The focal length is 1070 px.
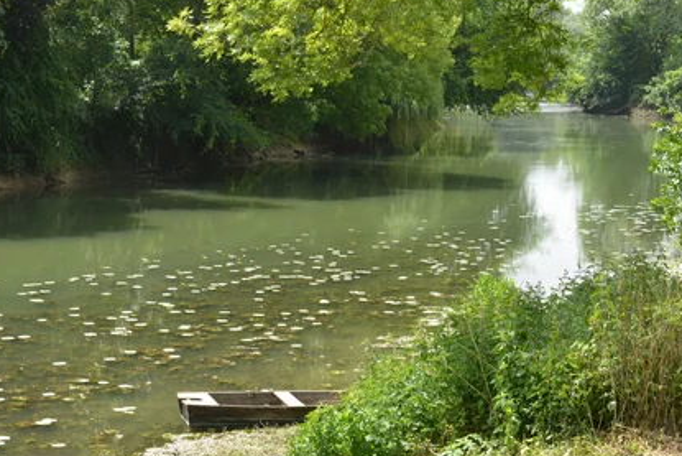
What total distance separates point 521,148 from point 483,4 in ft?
45.7

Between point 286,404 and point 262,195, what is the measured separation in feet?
73.3

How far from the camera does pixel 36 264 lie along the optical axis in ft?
67.7

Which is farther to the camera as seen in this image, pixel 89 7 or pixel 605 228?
pixel 89 7

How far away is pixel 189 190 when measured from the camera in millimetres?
34080

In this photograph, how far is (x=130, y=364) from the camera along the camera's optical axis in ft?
43.8

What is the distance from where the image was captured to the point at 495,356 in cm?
861

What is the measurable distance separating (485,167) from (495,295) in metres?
34.0

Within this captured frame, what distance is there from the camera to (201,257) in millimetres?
21466

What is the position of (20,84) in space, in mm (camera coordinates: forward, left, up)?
(31379, 9388, 4188)

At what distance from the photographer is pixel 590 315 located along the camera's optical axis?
343 inches

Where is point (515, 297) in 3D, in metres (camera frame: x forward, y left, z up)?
(9.63, -1.57, -0.62)

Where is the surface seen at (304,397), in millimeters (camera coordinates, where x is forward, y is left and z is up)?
(11249, 381, -1783)

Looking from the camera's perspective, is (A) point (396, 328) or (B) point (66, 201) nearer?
(A) point (396, 328)

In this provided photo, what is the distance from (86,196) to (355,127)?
1471 cm

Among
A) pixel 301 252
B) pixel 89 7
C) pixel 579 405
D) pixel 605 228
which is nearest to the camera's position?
pixel 579 405

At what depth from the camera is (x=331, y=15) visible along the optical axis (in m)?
13.8

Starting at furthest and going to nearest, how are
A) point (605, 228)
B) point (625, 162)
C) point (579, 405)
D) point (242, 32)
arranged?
point (625, 162) > point (605, 228) > point (242, 32) > point (579, 405)

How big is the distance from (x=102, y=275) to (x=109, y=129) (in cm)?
1840

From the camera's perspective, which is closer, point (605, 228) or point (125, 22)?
point (605, 228)

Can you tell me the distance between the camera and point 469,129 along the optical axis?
71.9 metres

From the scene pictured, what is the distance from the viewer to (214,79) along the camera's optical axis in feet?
122

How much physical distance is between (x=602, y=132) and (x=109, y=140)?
42.5 m
